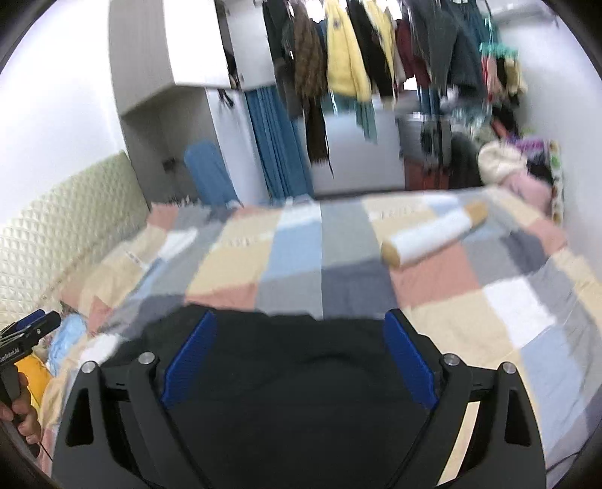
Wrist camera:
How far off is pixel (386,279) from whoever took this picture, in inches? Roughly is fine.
20 in.
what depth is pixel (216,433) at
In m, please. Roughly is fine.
0.17 m.
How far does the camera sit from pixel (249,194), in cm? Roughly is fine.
183 cm.
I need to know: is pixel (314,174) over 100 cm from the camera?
Yes.
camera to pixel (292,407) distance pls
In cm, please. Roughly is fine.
19 cm.
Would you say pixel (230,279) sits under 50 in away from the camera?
Yes.
